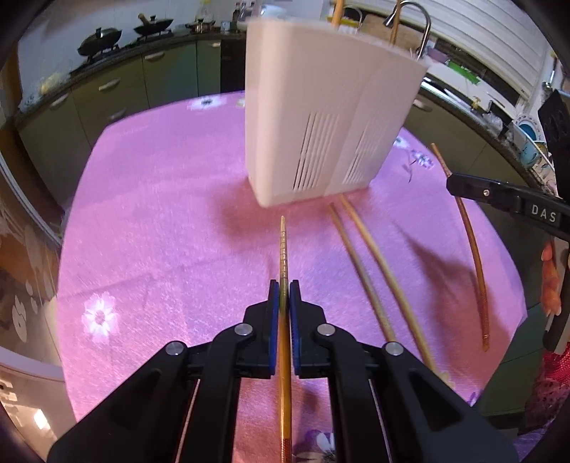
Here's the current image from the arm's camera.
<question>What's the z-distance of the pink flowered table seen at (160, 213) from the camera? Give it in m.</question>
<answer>0.184m.</answer>
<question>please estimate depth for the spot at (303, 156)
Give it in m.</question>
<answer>0.160m.</answer>
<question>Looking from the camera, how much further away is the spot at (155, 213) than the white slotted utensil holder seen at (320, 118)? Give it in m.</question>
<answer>0.049m.</answer>
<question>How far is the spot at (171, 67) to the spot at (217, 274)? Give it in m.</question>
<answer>1.536m.</answer>
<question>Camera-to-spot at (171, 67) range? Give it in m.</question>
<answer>0.976m.</answer>
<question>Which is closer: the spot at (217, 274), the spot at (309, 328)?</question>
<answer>The spot at (309, 328).</answer>
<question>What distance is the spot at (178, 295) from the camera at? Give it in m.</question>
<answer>0.145m.</answer>
